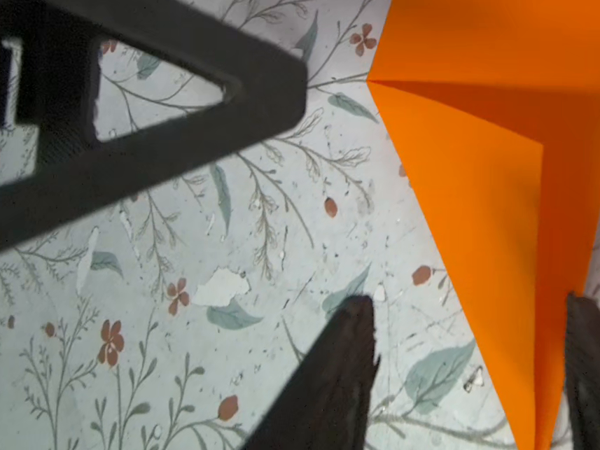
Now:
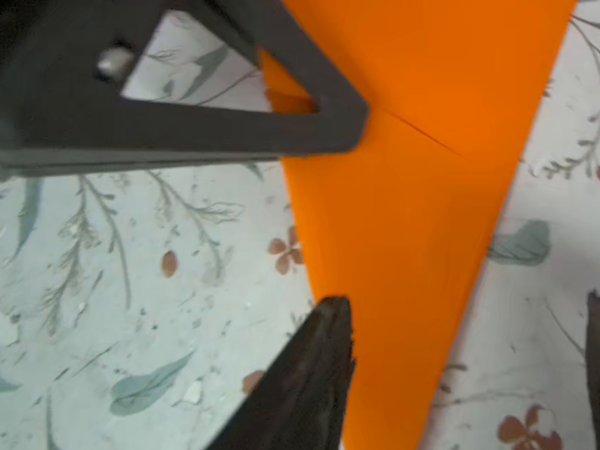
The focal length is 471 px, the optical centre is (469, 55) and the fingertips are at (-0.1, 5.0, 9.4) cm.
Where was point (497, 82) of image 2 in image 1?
out of view
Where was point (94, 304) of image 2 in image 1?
[289, 250]
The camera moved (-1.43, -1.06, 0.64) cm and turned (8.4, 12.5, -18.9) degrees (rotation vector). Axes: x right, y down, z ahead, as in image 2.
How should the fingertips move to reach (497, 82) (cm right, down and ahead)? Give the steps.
In image 1: out of view, so can't triangulate
Depth: about 17.8 cm
Right of the camera = (x - centre x) * depth / focal length = (497 - 469) * 17.8 / 471 = 1.1 cm
Down from the camera = (y - centre y) * depth / focal length = (82 - 55) * 17.8 / 471 = 1.0 cm
From the fingertips = (right, down, depth) - fingertips = (1.1, 1.0, 17.8) - (-0.1, 5.0, 9.4) = (1.2, -4.0, 8.4) cm
Would closing now pinch that exact spot? no
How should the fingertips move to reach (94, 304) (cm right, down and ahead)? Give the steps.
In image 1: (289, 250)
Lens distortion: small
Corrected for the turn = (289, 250) rotated by (-8.4, -12.5, 18.9) degrees = (59, 265)
Parallax in y = 265 - 304 = -39 px
Pixels from centre = 265 - 55 = 210 px
Depth = (focal length * move down - pixels from centre * move ahead) / parallax = (471 * (-1.06) - 210 * 0.64) / (-39) = (-499.26 - 134.4) / (-39) = -633.66 / (-39) = 16.2 cm
Right of the camera: about -13.0 cm
Down from the camera: about 8.0 cm
From the fingertips = (right, down, depth) - fingertips = (-13.0, 8.0, 16.2) - (-0.1, 5.0, 9.4) = (-12.9, 3.0, 6.8) cm
Would closing now pinch that exact spot? no
